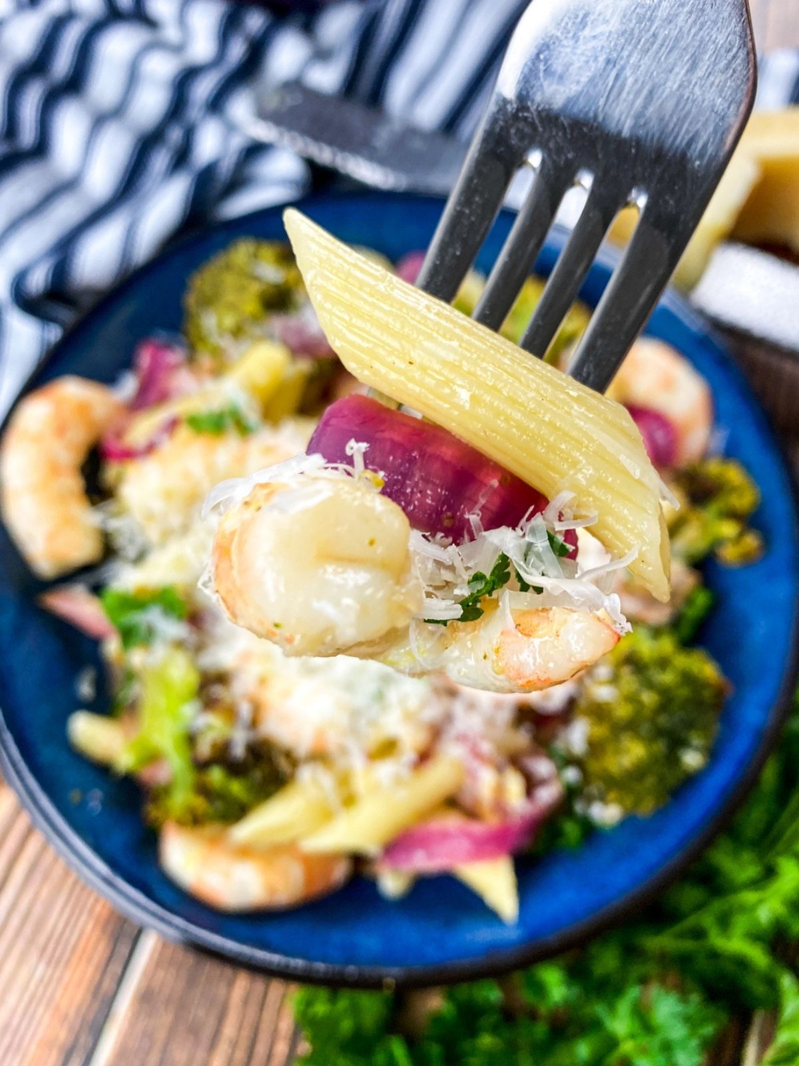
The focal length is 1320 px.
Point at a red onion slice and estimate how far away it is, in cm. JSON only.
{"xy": [427, 469], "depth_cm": 15.7}
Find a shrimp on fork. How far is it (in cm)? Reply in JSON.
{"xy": [377, 593], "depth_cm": 14.4}
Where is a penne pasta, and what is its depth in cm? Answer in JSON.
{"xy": [489, 396], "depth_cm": 15.1}
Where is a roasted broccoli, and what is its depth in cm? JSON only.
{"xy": [644, 721], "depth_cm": 25.6}
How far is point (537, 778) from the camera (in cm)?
26.7
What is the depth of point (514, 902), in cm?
24.7
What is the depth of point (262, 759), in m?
0.266
